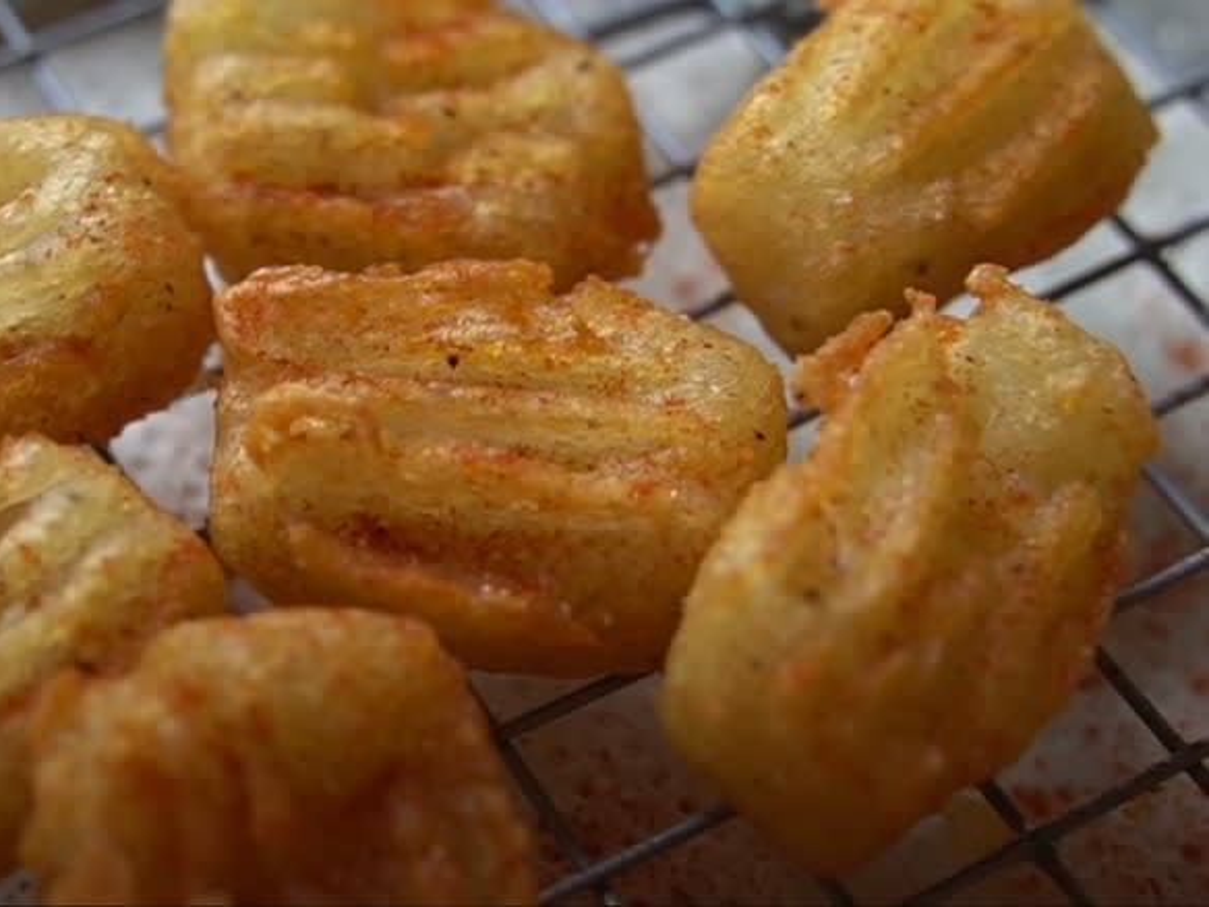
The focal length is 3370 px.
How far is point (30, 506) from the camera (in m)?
0.236
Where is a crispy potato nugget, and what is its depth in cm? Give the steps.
Location: (911, 572)
Edge pixels: (758, 825), (1065, 319)
Span in the image = √((1065 - 758)² + (825 - 319)²) = 592 px
Actual span ≈ 4.0 cm
Distance = focal length × actual span / span in the image = 3370 × 4.0 / 592 = 22.8 cm
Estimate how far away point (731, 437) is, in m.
0.240
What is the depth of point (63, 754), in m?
0.219
